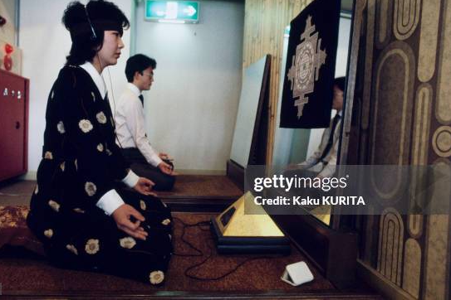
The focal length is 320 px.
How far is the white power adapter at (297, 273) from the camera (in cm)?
120.2
